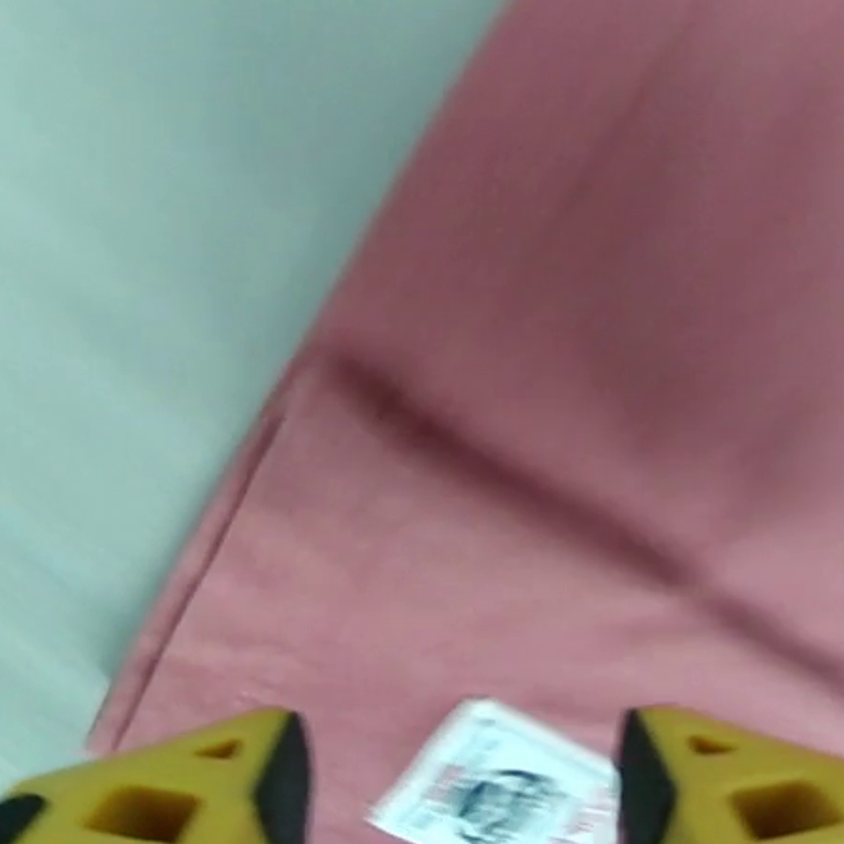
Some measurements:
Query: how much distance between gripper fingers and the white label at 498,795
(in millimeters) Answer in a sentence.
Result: The white label at 498,795 lies roughly 66 millimeters from the fingertips.
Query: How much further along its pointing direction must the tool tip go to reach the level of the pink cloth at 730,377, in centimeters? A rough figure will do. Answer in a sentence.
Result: Counting only the direction the gripper points, the pink cloth at 730,377 is ahead of the jaw tips by 4 centimeters.
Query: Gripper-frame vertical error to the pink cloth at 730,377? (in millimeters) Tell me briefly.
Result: Shift 32 millimeters up.
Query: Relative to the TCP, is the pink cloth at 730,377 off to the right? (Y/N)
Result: Y.
